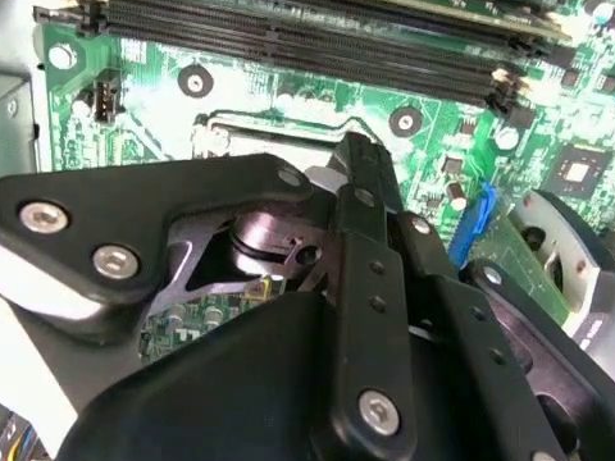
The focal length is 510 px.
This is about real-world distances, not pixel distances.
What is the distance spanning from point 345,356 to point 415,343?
26 millimetres

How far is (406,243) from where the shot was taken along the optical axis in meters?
0.12

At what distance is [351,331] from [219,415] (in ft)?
0.07

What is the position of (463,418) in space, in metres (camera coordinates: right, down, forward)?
(0.023, 0.028, 0.077)

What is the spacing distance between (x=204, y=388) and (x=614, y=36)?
17.4 centimetres

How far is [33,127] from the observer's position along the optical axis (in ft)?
0.62

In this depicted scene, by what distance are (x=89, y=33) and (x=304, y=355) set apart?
123 mm

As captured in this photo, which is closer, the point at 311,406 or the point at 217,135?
the point at 311,406

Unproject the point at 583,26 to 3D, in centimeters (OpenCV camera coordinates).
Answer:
(8.5, -6.2, 14.8)

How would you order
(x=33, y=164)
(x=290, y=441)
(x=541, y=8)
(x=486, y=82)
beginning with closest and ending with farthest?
(x=290, y=441), (x=541, y=8), (x=486, y=82), (x=33, y=164)

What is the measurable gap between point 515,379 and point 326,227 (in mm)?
50

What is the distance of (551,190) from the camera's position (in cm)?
19.6

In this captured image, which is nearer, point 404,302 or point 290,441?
point 290,441

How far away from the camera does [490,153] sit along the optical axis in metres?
0.19

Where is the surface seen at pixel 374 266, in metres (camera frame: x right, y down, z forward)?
(0.012, 0.007, 0.094)

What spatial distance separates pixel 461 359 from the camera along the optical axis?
0.271 ft

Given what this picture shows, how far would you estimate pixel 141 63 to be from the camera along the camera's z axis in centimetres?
16.7

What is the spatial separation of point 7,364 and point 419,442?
0.06m

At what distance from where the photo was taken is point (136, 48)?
16.5 centimetres

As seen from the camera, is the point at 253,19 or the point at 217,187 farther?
the point at 253,19

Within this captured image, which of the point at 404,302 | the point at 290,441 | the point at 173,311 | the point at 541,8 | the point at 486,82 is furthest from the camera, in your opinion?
the point at 173,311

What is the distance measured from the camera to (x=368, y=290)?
0.281 ft

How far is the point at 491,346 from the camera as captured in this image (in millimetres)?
86
